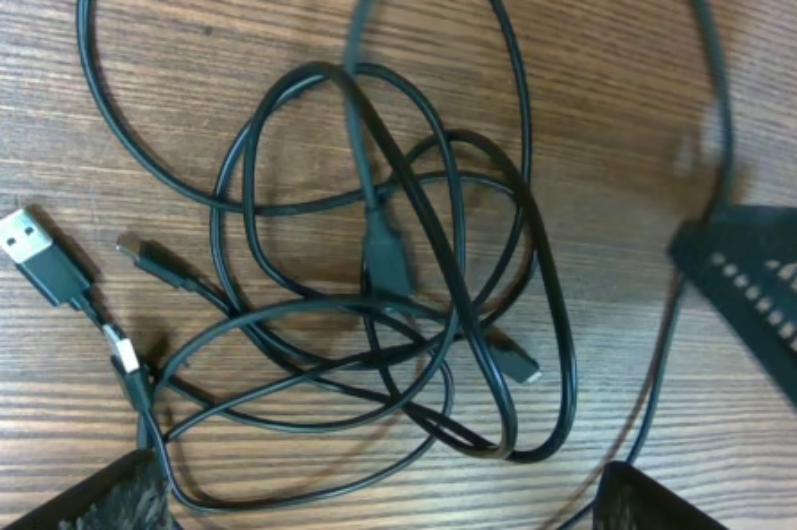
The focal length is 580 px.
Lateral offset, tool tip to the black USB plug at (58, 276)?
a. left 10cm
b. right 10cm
a.
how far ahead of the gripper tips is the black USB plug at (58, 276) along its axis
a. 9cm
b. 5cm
a.
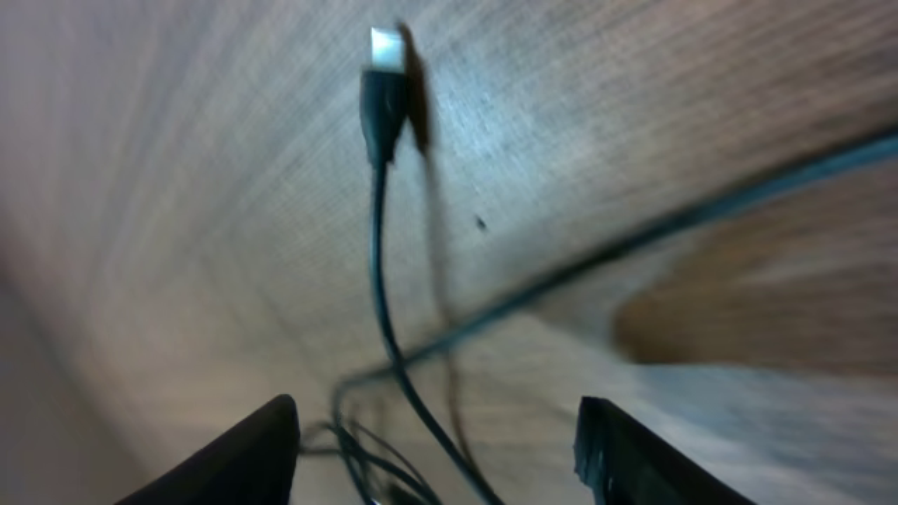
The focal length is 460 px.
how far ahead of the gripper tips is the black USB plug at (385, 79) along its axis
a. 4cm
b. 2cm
a.
